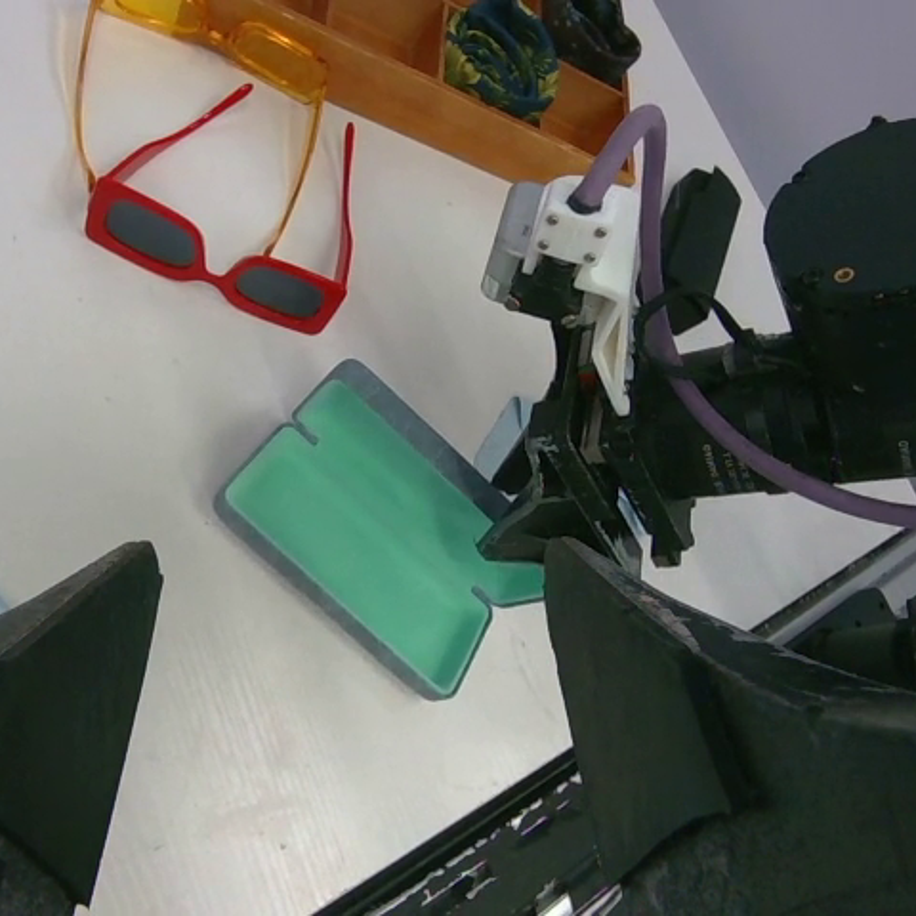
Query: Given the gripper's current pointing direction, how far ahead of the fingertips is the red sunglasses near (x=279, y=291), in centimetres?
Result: roughly 25.8 cm
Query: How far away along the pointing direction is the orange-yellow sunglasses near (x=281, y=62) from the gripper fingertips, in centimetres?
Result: roughly 42.1 cm
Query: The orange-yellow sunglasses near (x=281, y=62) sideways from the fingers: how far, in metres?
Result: 0.044 m to the left
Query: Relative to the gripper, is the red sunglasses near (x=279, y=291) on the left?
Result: yes
